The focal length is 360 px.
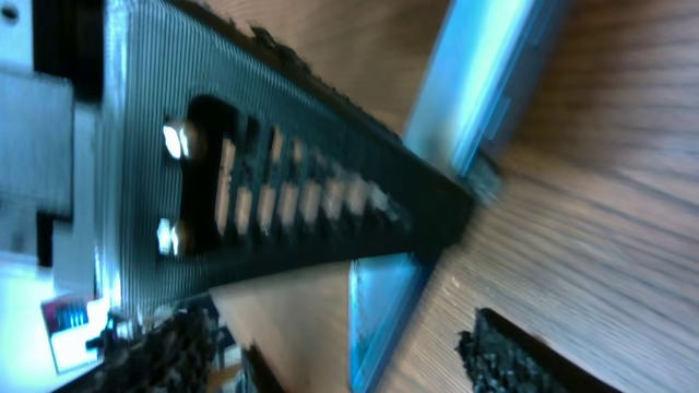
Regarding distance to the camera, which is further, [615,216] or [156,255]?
[615,216]

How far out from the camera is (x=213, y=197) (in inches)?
3.11

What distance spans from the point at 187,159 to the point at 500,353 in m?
0.08

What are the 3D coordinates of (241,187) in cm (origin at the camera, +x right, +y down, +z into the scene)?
(-2.4, -0.2, 8.2)

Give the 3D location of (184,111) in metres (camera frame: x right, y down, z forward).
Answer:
(-0.031, -0.016, 0.068)

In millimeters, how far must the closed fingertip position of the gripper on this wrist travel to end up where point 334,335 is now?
247

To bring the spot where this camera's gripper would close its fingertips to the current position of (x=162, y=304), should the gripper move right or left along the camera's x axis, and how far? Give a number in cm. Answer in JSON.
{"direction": "left", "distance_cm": 3.8}

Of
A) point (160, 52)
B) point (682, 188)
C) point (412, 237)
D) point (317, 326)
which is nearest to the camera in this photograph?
point (160, 52)

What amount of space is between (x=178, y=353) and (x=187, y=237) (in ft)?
0.08

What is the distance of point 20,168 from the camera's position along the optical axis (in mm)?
71

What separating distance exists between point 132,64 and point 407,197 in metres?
0.06

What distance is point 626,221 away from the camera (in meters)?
0.14

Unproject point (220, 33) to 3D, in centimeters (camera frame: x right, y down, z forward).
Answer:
(-2.3, -3.0, 6.5)

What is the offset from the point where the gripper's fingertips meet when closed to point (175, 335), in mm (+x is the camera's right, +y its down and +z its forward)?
(-35, -6, -22)

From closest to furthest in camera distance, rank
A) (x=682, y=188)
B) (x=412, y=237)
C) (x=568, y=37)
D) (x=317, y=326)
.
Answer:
(x=412, y=237), (x=682, y=188), (x=568, y=37), (x=317, y=326)

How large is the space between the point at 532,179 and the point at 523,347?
0.11 meters

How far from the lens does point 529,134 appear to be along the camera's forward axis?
16.1 centimetres

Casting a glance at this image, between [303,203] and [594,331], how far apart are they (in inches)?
5.68

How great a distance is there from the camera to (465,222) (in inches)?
3.38

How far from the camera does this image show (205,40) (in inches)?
2.54

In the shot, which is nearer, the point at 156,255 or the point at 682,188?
the point at 156,255

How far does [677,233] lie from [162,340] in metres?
0.16

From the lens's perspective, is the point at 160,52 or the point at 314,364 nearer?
the point at 160,52

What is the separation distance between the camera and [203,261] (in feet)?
0.25

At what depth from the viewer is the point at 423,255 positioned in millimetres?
87

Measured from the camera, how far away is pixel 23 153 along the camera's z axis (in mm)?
70

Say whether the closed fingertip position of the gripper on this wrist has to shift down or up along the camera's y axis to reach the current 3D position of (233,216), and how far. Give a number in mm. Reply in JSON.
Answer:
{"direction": "up", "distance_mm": 30}
